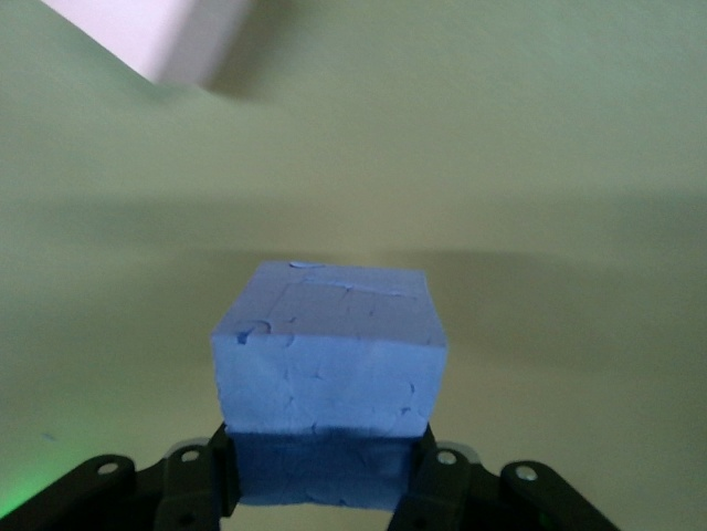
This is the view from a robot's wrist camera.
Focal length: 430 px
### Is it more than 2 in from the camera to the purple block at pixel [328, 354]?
yes

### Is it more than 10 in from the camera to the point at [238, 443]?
no

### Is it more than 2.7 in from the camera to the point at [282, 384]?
yes

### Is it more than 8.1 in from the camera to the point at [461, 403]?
yes

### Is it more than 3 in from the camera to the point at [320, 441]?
yes

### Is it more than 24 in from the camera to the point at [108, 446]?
no

